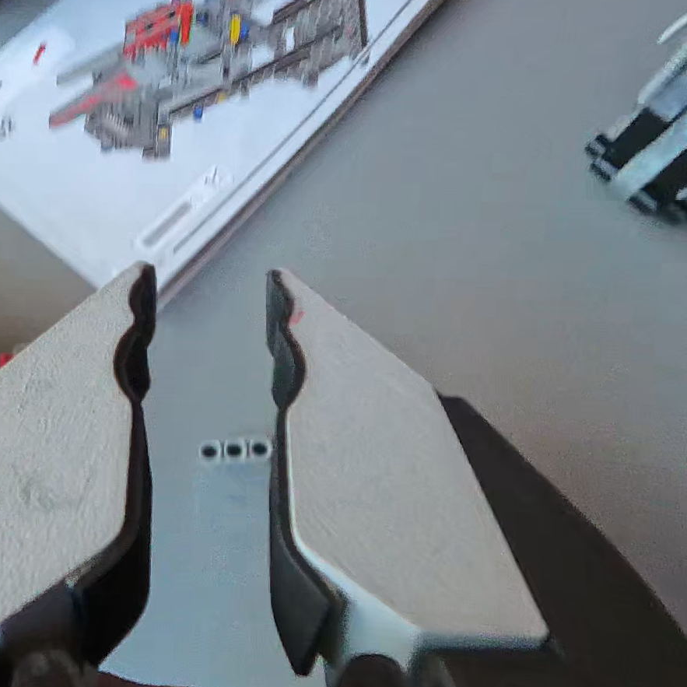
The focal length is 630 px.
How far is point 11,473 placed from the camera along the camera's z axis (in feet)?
0.243

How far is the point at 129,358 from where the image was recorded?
98 millimetres

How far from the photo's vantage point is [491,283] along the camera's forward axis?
23.5 cm

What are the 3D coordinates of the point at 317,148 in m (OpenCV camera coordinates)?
(-0.013, -0.075, 0.242)

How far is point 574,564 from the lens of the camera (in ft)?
0.254

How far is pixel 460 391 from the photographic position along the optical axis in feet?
0.726

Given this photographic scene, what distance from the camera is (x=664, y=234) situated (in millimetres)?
249

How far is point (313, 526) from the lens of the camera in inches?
2.97

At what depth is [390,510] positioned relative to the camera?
0.261 ft

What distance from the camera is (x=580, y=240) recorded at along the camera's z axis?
0.802ft
